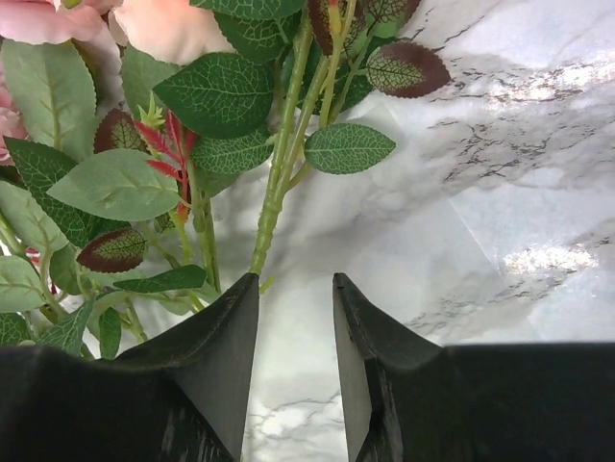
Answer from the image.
Is the gripper's aim off the stem at pixel x=272, y=207 by no more than 4 centimeters? Reply YES or NO.
YES
I want to know how far the stem at pixel x=272, y=207 is from the camera.
Approx. 15.1 centimeters
